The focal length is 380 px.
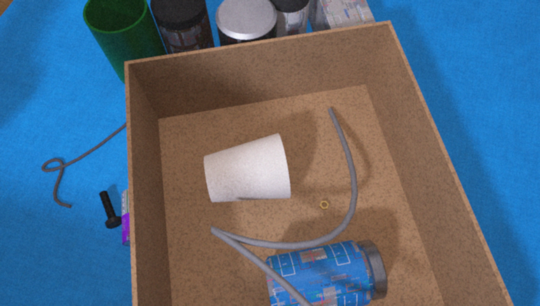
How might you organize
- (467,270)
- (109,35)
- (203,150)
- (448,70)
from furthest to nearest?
(448,70) > (203,150) > (109,35) > (467,270)

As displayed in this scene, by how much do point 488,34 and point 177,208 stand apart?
522mm

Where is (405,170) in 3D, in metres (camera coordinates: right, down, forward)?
(0.162, 0.021, 0.450)

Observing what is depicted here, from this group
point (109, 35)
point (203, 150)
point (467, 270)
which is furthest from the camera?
point (203, 150)

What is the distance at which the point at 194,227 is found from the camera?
449mm

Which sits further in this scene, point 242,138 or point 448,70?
point 448,70

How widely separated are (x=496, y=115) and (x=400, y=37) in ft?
0.576

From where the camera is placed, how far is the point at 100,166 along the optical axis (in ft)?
1.596

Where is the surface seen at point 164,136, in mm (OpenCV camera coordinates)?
(-140, -22, 501)

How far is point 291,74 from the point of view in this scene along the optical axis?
0.479 metres

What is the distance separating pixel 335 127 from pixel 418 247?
17.3 cm

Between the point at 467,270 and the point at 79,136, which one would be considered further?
the point at 79,136

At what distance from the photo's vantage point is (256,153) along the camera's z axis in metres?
0.410

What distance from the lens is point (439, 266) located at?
1.332 ft

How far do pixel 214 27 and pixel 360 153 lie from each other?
299mm

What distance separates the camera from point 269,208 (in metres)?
0.458

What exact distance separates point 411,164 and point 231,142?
8.80 inches

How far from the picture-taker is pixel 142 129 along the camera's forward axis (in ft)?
1.370

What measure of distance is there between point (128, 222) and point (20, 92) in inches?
11.08

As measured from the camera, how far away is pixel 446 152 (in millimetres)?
359

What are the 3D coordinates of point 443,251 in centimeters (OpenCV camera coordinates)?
(18.0, 10.2, 39.2)

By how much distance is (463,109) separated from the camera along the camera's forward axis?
0.518m

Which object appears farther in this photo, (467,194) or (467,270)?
(467,194)
